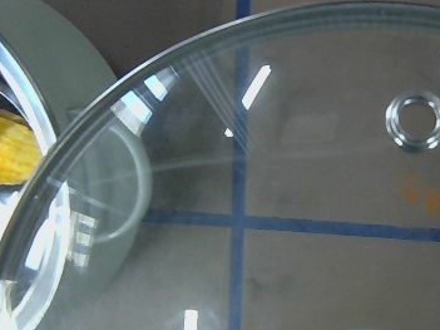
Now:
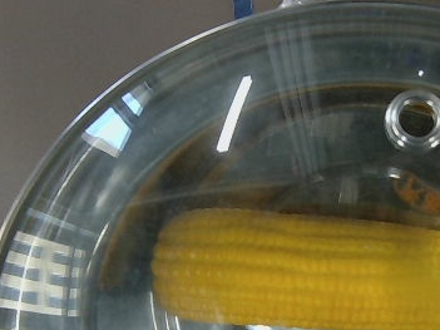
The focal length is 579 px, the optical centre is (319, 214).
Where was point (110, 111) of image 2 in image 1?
out of view
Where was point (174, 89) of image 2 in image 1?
out of view
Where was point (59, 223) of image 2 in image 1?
out of view
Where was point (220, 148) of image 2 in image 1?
out of view
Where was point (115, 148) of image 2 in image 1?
out of view
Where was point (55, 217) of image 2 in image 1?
out of view
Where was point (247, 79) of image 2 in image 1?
out of view
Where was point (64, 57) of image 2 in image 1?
out of view
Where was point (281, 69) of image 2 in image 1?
out of view
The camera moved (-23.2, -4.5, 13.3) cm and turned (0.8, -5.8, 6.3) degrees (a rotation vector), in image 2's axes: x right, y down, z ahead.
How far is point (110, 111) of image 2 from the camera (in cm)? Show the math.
In image 1: out of view, so can't triangulate
Estimated depth ≈ 18.5 cm
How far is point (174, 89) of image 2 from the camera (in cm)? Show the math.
In image 1: out of view, so can't triangulate
Estimated depth ≈ 18.8 cm
